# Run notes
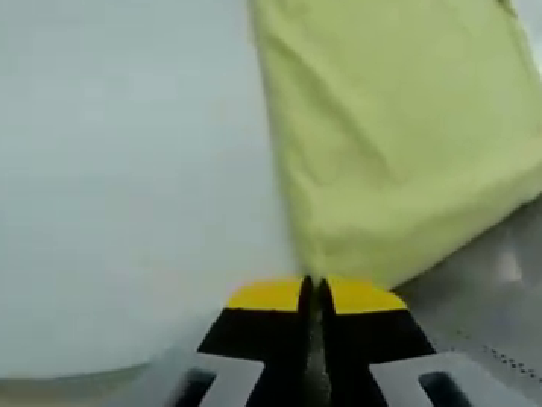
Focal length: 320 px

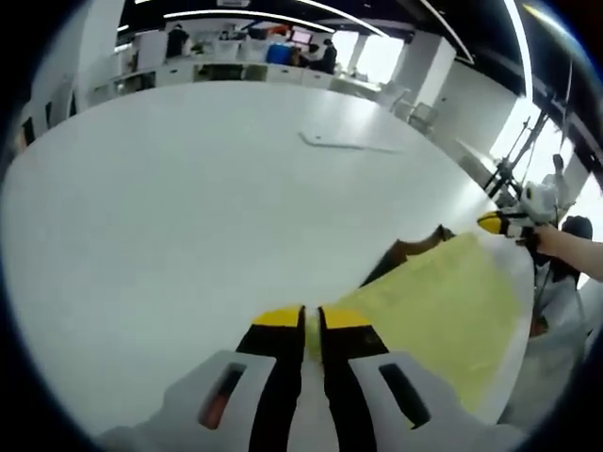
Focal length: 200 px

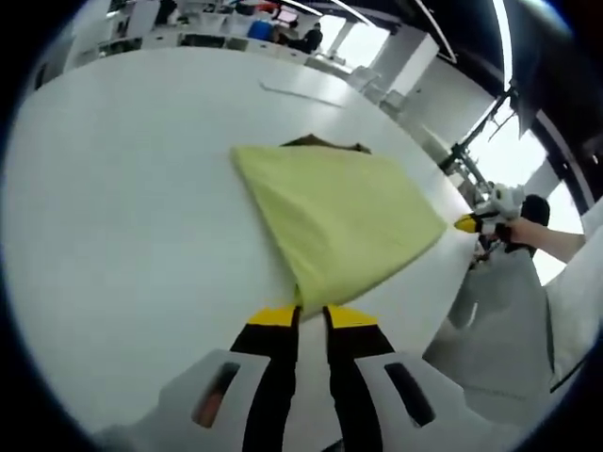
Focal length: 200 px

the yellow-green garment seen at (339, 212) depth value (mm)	221
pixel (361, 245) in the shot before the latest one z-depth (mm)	210
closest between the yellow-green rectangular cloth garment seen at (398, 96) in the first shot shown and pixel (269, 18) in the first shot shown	pixel (269, 18) in the first shot shown
